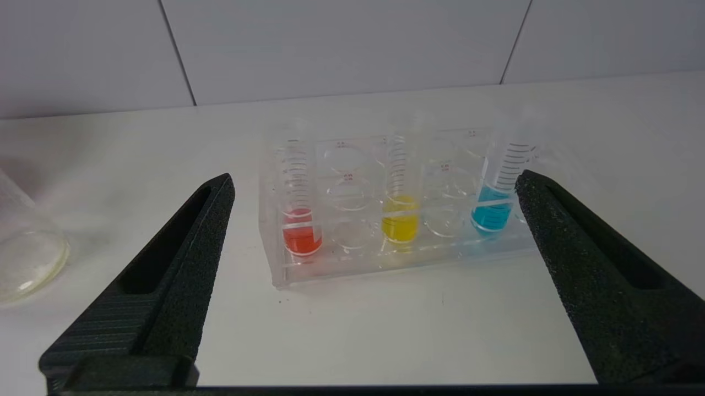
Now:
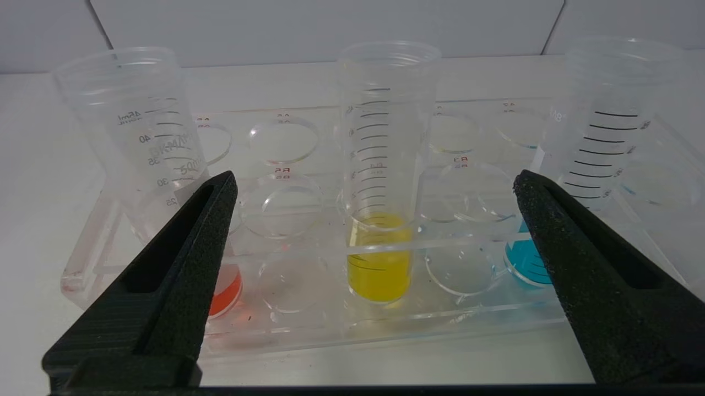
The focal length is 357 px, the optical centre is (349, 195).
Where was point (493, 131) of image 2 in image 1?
[464, 141]
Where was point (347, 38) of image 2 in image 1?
[358, 79]
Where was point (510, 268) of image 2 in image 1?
[475, 225]
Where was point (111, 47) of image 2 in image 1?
[190, 92]
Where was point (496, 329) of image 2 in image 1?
[467, 259]
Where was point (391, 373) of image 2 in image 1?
[408, 284]
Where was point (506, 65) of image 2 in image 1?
[473, 93]
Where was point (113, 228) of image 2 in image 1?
hidden
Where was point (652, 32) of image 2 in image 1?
[573, 66]
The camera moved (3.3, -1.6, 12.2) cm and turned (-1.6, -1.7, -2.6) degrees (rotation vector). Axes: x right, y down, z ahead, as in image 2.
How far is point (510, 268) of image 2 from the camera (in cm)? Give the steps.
Match in image 1: (475, 225)
Lens distortion: small
With the camera's turn undone = (475, 225) rotated by (1.6, 1.7, 2.6) degrees = (485, 221)
Shift in y = 221 − 268 = -47 px
Pixels from centre = 221 − 195 = 26 px
Depth = (focal length × move down − pixels from centre × move ahead) ÷ shift = (357 × (-1.6) − 26 × 12.2) ÷ (-47) = (-571.2 − 317.2) ÷ (-47) = -888.4 ÷ (-47) = 18.9 cm
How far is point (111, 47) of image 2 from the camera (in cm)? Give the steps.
Match in image 1: (190, 92)
Lens distortion: small
With the camera's turn undone = (190, 92) rotated by (1.6, 1.7, 2.6) degrees = (206, 76)
Shift in x = 206 − 111 = 95 px
Pixels from centre = 206 − 349 = -143 px
Depth = (focal length × move right − pixels from centre × move ahead) ÷ shift = (357 × 3.3 − (-143) × 12.2) ÷ 95 = (1178.1 − (-1744.6)) ÷ 95 = 2922.7 ÷ 95 = 30.8 cm
